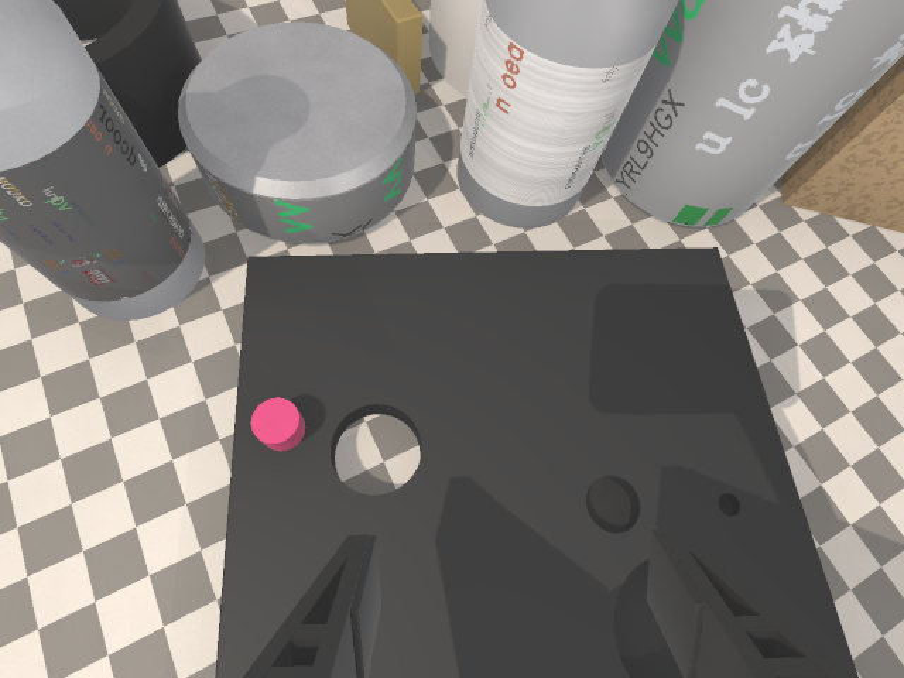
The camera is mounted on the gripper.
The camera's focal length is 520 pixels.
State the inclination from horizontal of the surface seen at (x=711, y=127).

around 90 degrees

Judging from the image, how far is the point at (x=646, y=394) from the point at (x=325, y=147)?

around 0.139 m

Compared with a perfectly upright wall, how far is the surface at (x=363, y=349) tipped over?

around 90 degrees

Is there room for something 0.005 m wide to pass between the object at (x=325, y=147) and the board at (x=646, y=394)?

yes

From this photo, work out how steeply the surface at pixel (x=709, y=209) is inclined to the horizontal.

around 90 degrees

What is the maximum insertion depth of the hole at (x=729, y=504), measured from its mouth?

around 0.004 m

